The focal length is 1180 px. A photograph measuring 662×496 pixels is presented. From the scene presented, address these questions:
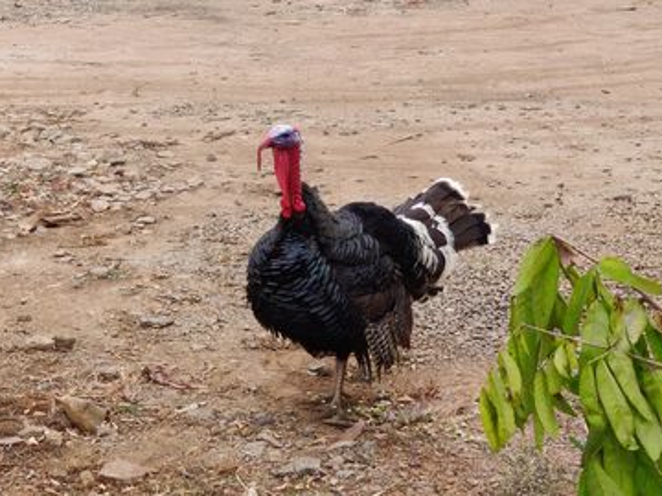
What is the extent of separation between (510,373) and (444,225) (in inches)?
175

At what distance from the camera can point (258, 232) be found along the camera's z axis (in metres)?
8.31

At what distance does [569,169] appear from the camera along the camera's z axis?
31.7 ft

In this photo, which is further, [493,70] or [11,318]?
[493,70]

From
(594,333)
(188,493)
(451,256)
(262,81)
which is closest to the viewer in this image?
(594,333)

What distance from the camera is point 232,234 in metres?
8.28

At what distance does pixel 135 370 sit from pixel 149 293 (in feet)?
3.36

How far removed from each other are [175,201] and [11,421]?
3.43m

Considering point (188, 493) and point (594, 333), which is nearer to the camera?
point (594, 333)

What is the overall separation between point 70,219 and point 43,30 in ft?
24.6

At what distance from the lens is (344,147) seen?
34.0ft

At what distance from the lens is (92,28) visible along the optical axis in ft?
50.6

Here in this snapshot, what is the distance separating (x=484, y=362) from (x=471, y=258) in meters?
1.53

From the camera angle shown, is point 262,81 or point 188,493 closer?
point 188,493

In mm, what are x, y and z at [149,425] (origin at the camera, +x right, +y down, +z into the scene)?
(-884, 867, 5807)

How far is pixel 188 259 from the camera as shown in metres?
7.84

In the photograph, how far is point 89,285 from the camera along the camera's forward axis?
7.42 metres

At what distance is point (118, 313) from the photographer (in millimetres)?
7015

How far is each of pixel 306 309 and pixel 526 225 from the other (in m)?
3.23

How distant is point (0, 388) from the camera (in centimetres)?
611

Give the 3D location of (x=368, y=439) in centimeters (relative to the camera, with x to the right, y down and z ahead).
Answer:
(18, 93, 572)

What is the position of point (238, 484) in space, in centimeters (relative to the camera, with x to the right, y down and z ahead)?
(-42, 106, 532)

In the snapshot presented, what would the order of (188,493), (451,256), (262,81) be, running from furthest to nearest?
(262,81)
(451,256)
(188,493)
